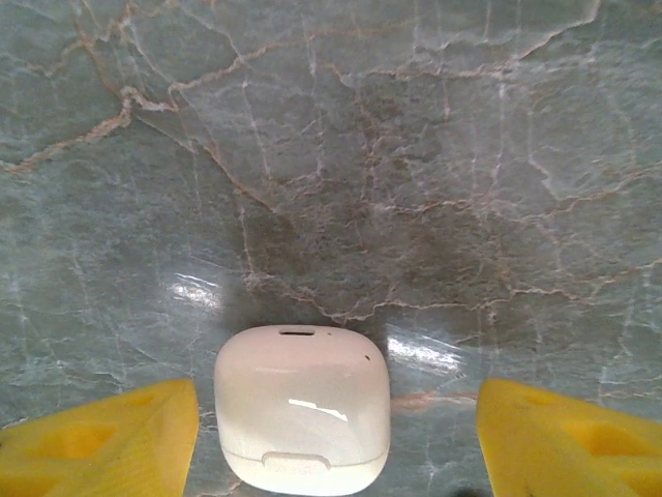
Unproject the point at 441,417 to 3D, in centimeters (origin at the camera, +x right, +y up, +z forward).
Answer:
(3.0, -4.9, 11.5)

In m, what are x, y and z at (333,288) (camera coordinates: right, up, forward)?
(0.000, -0.011, 0.107)

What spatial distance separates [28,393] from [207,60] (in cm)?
12.0

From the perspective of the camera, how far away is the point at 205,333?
0.115 metres

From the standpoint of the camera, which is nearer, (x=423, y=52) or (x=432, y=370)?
(x=423, y=52)

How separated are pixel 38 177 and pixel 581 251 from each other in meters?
0.140

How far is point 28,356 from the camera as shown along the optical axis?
12.5 centimetres

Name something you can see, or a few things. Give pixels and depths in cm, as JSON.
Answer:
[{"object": "grey marbled worktop", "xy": [414, 155], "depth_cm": 9.5}, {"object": "white charging case", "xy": [302, 409], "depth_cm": 9.5}]

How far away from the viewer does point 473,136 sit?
9.2cm

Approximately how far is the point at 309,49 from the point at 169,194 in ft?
0.165

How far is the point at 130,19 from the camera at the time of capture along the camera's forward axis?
0.092 m

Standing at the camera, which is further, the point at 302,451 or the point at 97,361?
the point at 97,361

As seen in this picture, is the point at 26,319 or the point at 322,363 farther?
the point at 26,319

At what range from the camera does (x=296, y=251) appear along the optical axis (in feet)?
0.344

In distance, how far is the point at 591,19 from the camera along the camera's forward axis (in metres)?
0.083

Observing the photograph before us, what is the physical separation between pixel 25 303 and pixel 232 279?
6.6cm

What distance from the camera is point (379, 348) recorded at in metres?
0.111

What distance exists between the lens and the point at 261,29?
0.296 feet
